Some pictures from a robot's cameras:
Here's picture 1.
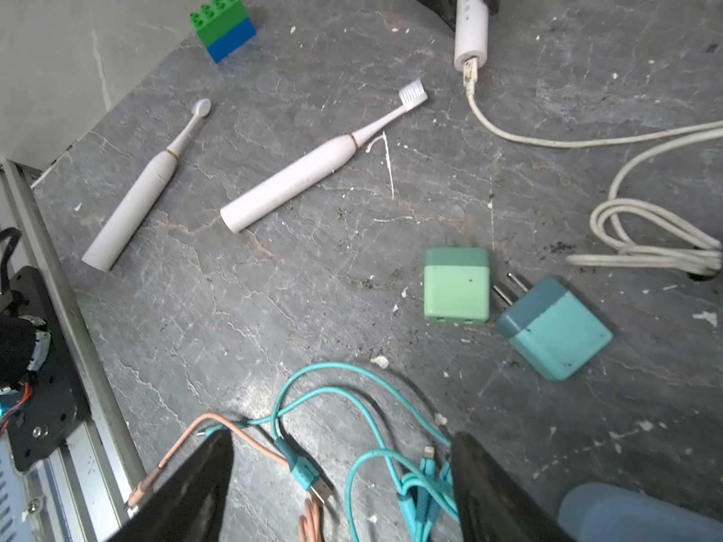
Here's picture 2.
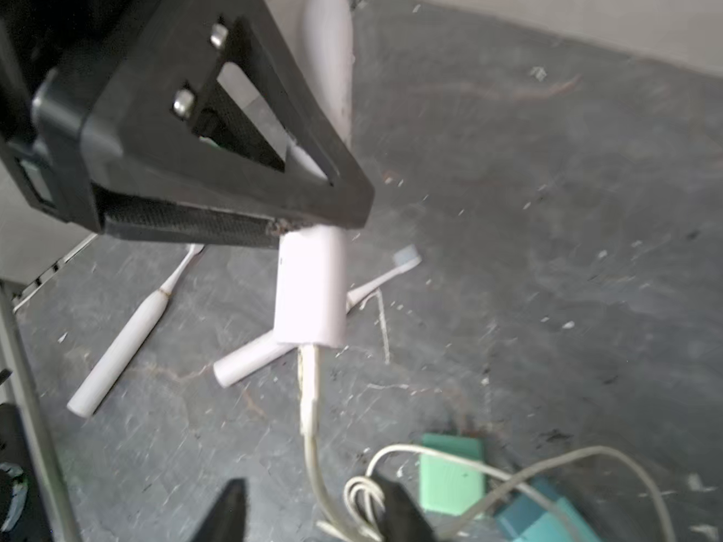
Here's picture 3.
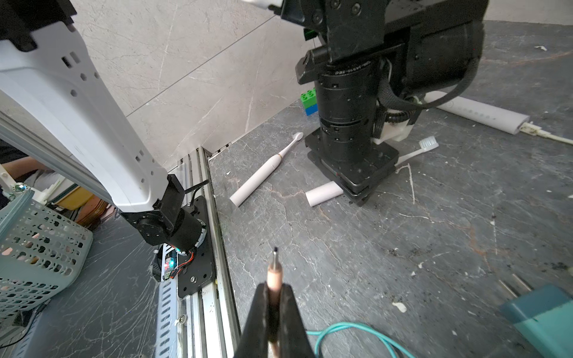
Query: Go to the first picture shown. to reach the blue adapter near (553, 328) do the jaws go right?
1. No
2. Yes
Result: 2. Yes
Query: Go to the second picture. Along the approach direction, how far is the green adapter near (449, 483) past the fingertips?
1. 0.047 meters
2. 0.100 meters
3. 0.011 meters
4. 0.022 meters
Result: 2. 0.100 meters
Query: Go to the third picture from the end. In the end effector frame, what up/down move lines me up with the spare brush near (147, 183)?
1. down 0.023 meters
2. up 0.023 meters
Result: 2. up 0.023 meters
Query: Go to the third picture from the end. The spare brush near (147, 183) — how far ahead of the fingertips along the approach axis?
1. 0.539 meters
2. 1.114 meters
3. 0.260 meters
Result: 3. 0.260 meters
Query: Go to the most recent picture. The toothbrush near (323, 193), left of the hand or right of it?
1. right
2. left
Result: 1. right
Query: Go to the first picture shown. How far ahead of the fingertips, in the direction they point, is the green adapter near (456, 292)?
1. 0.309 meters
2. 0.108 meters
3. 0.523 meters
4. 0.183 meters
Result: 2. 0.108 meters
